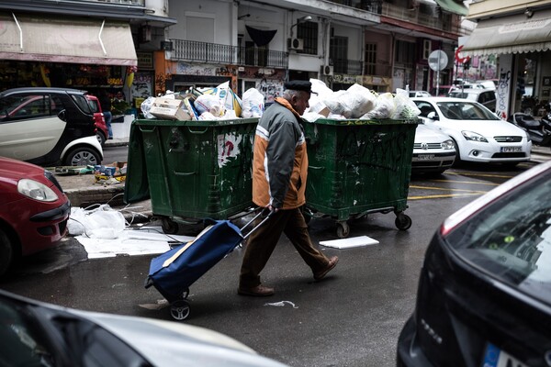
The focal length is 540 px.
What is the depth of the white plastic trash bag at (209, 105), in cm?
639.8
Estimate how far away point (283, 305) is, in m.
4.656
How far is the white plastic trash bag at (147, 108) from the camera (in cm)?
654.3
